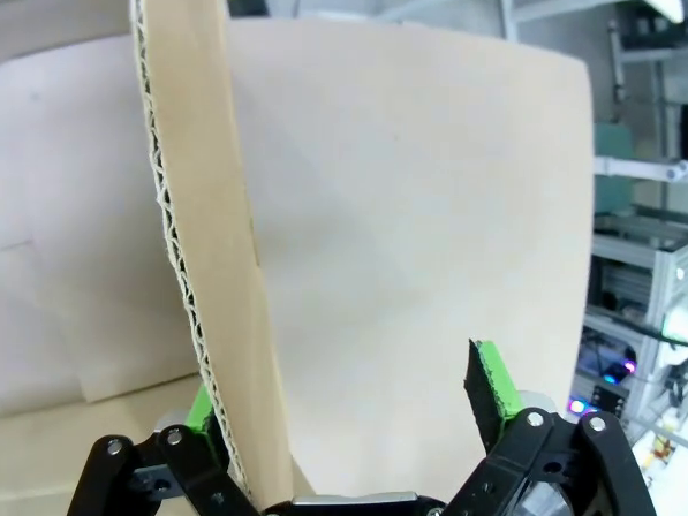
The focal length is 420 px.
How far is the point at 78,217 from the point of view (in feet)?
0.749

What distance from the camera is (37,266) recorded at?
222 millimetres

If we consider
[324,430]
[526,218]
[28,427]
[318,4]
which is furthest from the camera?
[318,4]

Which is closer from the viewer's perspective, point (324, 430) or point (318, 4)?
point (324, 430)

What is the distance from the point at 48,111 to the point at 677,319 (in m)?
1.544

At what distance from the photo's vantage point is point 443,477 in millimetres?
442

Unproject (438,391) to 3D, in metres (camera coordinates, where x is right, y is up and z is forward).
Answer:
(0.096, -0.134, 0.402)

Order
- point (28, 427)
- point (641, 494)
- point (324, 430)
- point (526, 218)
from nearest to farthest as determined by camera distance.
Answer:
point (641, 494), point (28, 427), point (324, 430), point (526, 218)

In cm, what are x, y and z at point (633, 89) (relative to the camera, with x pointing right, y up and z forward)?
(165.7, 97.1, 185.9)

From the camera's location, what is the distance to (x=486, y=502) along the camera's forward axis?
0.069m

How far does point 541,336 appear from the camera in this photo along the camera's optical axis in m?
0.465

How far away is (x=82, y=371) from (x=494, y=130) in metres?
0.402

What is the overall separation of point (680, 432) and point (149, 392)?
1.616 m

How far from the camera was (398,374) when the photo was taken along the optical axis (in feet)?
1.223

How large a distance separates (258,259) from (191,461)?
217mm

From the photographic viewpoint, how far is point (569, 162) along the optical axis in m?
0.430

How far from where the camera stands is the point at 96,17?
0.204 meters

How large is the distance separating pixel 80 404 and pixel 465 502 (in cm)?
28.4

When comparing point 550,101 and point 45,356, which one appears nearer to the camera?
point 45,356

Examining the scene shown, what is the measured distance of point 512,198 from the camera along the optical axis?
0.396 meters

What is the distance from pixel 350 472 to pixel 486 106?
375 millimetres

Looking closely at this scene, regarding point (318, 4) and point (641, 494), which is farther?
point (318, 4)

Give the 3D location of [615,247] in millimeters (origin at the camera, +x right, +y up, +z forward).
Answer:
(932, 40, 1230)
